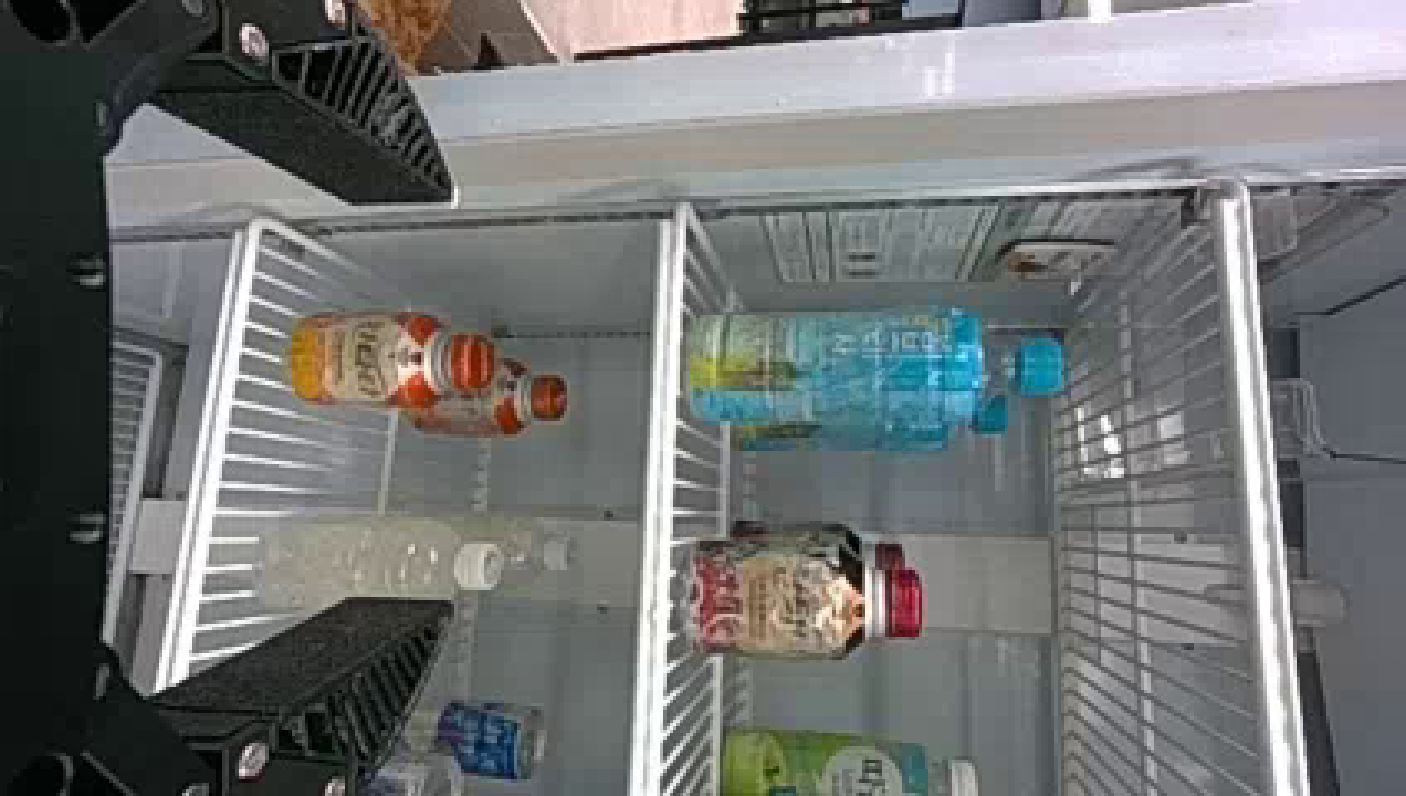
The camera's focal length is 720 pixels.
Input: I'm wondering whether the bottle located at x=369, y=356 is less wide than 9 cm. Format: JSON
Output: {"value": true}
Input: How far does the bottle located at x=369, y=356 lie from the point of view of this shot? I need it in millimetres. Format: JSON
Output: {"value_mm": 465}
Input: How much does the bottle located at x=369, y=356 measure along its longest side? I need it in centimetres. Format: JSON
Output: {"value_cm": 13.3}
